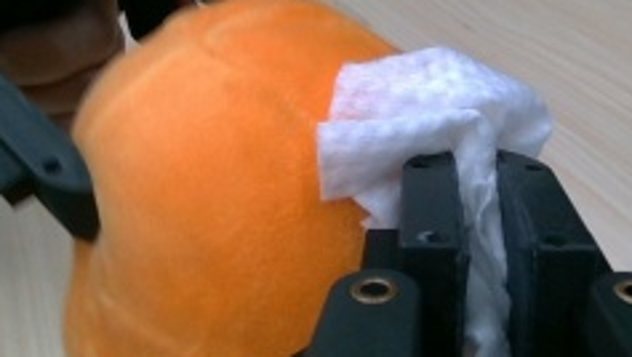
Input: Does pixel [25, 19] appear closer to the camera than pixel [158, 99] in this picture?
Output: no
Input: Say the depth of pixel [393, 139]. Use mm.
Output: 96
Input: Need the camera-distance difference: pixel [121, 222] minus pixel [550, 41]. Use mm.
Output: -263
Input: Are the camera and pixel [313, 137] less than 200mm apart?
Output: yes
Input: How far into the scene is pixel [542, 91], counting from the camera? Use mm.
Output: 347
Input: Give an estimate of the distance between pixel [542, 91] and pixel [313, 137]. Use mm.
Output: 288
